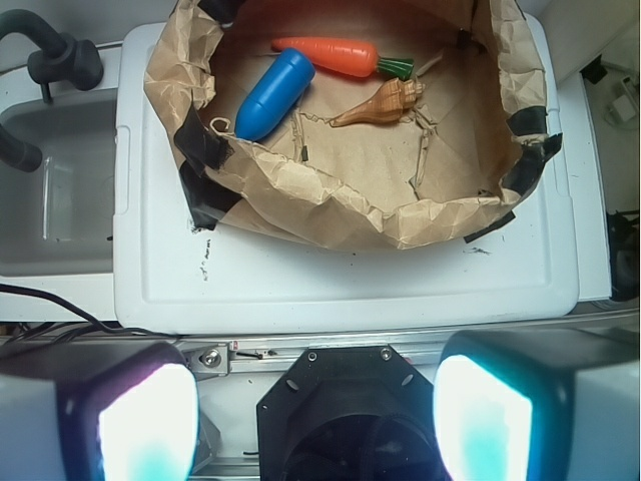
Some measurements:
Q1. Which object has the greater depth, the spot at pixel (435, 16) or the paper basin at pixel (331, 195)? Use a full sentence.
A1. Of the two, the spot at pixel (435, 16) and the paper basin at pixel (331, 195), the farther is the spot at pixel (435, 16).

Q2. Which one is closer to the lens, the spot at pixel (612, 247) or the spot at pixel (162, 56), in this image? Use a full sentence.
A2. Of the spot at pixel (612, 247) and the spot at pixel (162, 56), the camera is closer to the spot at pixel (162, 56).

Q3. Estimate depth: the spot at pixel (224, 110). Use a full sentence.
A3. Relative to the camera, the spot at pixel (224, 110) sits at a depth of 29.5 centimetres.

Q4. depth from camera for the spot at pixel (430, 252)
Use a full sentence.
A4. Along the camera's viewing axis, the spot at pixel (430, 252) is 28.7 centimetres out.

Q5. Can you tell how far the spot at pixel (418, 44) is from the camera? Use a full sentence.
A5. By my estimate, the spot at pixel (418, 44) is 29.0 centimetres from the camera.

